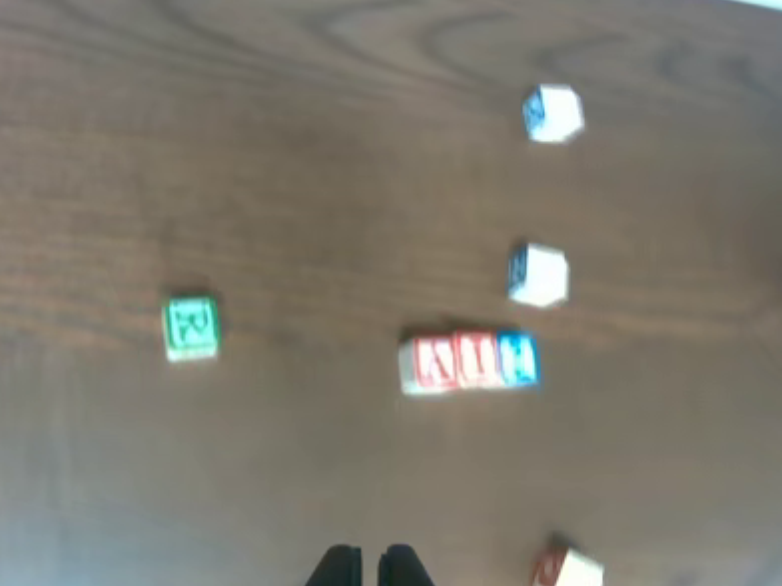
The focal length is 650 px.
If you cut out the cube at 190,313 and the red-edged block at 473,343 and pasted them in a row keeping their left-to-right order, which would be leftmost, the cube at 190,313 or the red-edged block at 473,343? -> the cube
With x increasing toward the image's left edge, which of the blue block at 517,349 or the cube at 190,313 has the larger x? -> the cube
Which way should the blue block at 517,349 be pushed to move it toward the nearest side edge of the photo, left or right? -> right
